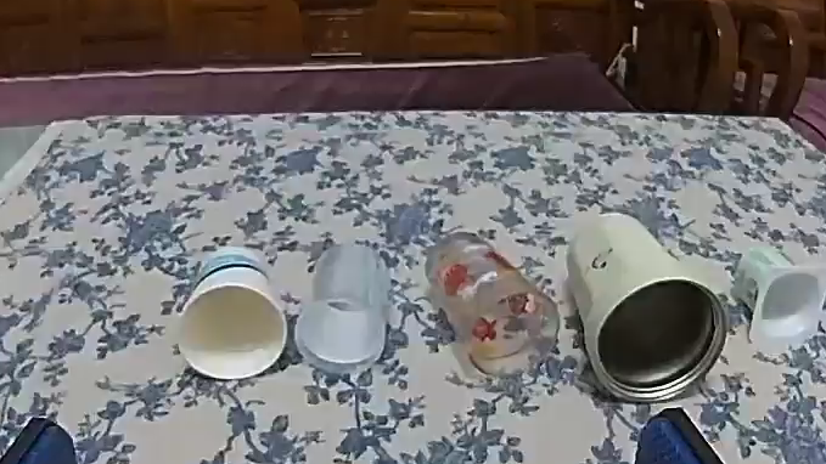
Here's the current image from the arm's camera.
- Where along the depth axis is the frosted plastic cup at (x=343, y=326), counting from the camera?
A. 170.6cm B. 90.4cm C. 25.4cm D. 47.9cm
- D. 47.9cm
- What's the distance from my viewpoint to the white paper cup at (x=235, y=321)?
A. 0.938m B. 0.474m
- B. 0.474m
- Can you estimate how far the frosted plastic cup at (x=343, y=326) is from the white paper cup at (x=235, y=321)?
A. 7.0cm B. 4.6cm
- A. 7.0cm
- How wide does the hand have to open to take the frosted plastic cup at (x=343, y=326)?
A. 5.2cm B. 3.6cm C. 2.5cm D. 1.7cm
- A. 5.2cm
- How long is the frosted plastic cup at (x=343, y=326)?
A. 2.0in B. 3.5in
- B. 3.5in
